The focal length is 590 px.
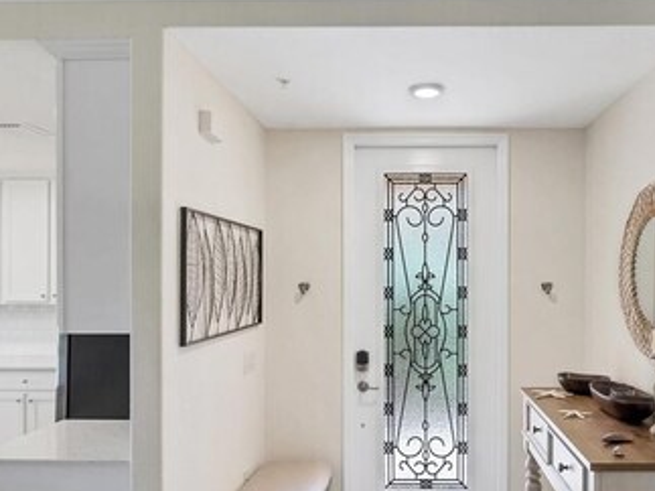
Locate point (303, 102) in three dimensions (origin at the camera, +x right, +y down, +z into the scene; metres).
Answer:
(-0.10, -0.72, 3.08)

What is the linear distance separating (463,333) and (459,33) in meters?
1.88

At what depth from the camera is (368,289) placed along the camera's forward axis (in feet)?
11.7

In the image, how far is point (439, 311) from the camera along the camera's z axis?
3.51m

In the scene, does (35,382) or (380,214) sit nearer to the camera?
(380,214)

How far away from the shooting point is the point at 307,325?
141 inches

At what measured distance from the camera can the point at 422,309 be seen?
11.6 feet

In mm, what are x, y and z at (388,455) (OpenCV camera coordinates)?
(384, 1283, 3527)

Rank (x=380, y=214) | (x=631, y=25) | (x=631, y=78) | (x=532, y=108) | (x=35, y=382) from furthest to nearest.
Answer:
(x=35, y=382) → (x=380, y=214) → (x=532, y=108) → (x=631, y=78) → (x=631, y=25)

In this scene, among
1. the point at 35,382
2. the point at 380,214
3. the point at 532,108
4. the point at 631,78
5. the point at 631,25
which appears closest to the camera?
the point at 631,25

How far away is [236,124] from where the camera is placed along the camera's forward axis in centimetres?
311

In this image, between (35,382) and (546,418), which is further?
(35,382)

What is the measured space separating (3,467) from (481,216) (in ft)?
8.56

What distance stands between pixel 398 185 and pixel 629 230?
140 centimetres

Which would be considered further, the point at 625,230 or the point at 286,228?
the point at 286,228

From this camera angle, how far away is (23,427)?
4.80 metres

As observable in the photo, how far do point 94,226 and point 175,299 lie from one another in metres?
0.48

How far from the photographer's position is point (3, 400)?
4827 mm

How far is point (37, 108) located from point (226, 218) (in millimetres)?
1210

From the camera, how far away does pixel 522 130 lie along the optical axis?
3454 millimetres

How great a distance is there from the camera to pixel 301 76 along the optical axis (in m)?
2.70

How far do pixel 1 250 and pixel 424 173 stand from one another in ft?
12.0

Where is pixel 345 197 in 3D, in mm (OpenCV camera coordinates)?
(129, -277, 3559)
